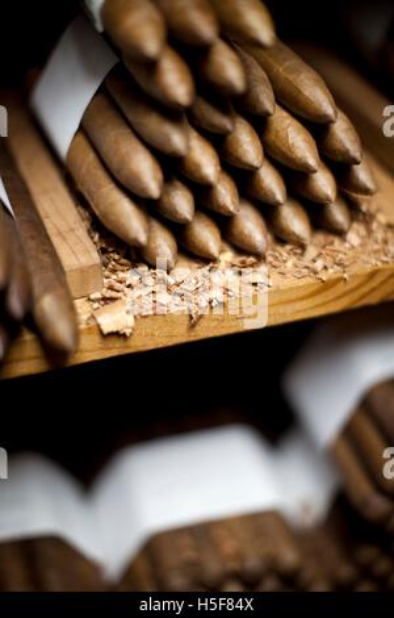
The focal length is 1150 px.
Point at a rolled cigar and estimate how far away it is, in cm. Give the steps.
Location: (105, 193)
Edge pixels: (71, 143), (142, 245)
Size in pixels = sqrt((142 - 71)**2 + (245 - 143)**2) = 124 px
True size ~ 5.6 cm
Depth = focal length * true size / size in pixels = 1150 * 5.6 / 124 = 51.9 cm
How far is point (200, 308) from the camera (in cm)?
52.0
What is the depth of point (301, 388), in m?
0.674
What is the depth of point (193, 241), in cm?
52.9
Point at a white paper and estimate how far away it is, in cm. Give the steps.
Location: (71, 82)
Edge pixels: (50, 141), (91, 25)
Size in pixels = sqrt((91 - 50)**2 + (141 - 25)**2) = 123 px
True size ~ 5.9 cm
Depth = focal length * true size / size in pixels = 1150 * 5.9 / 123 = 55.2 cm
